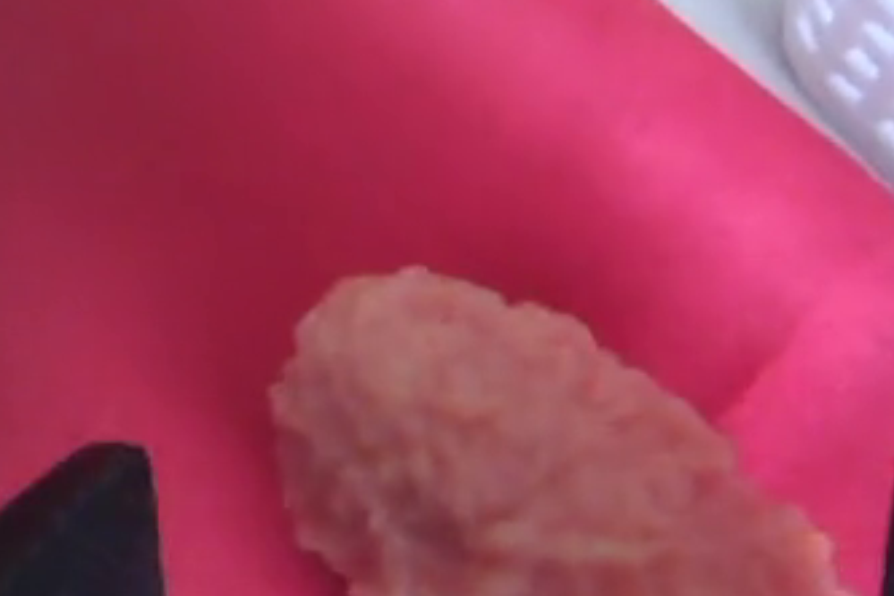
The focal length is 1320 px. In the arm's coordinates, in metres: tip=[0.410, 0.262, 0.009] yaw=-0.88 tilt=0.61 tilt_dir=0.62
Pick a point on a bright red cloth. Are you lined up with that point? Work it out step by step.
Bright red cloth: at (186, 38)
Going straight down, the gripper lands at: (531, 544)
Offset right in the image: about -0.040 m
Offset up in the image: about 0.057 m
Image right, in the arm's axes = (cos(yaw), sin(yaw)) = (cos(-0.88), sin(-0.88)) = (0.637, -0.771)
Image up, in the arm's axes = (-sin(yaw), cos(yaw)) = (0.771, 0.637)
Move = offset right * image right + offset up * image up = -0.040 * (0.637, -0.771) + 0.057 * (0.771, 0.637) = (0.018, 0.067) m
Goal = tip + move = (0.410, 0.262) + (0.018, 0.067) = (0.428, 0.329) m
Length of the move = sqrt(0.018^2 + 0.067^2) = 0.069 m
Lined up (within 0.02 m)? 0.069 >= 0.02, so no
